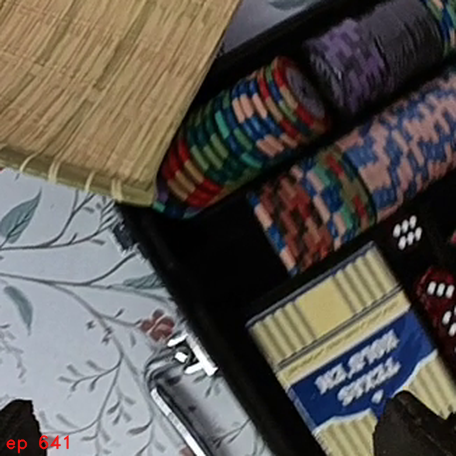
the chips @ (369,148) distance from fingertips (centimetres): 13
